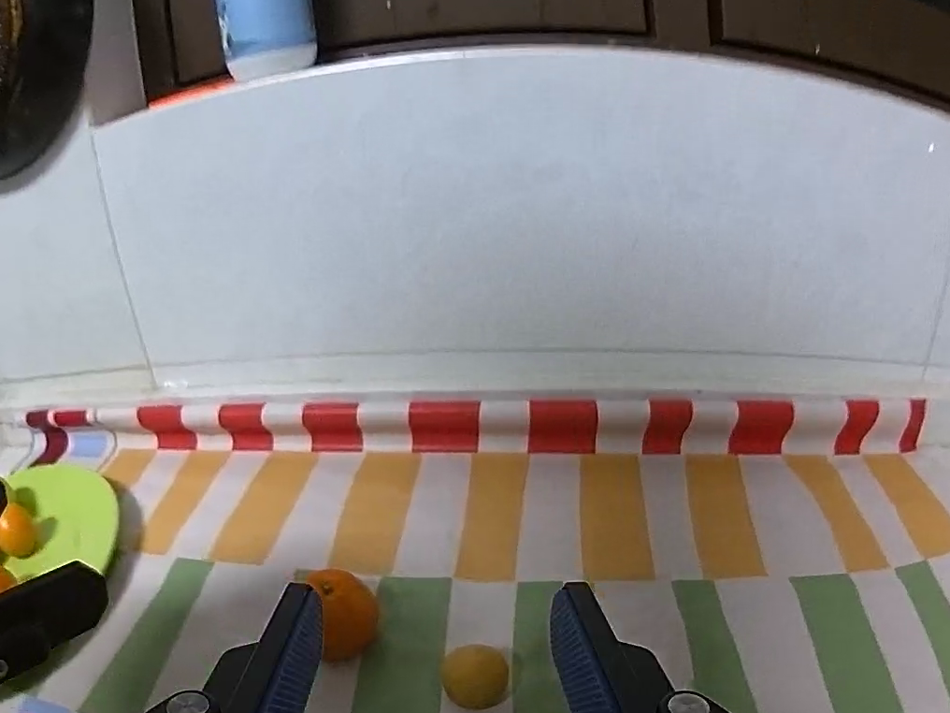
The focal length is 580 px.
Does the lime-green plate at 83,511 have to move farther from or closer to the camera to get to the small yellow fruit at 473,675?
Closer
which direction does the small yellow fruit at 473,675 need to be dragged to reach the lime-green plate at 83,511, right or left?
Left
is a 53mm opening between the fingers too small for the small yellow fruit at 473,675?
No
